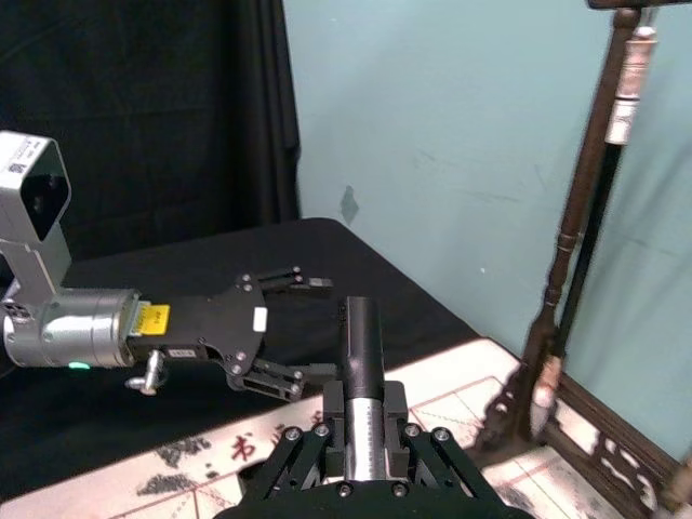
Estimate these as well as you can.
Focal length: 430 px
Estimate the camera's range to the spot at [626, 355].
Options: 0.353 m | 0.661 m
0.353 m
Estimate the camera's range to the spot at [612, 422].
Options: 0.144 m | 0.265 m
0.265 m
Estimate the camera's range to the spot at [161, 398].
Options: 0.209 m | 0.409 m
0.409 m
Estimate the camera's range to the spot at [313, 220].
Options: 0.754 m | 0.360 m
0.754 m
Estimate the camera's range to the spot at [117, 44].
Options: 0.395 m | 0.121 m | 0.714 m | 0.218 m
0.714 m
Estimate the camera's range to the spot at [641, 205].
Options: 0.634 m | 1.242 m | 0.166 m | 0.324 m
0.324 m
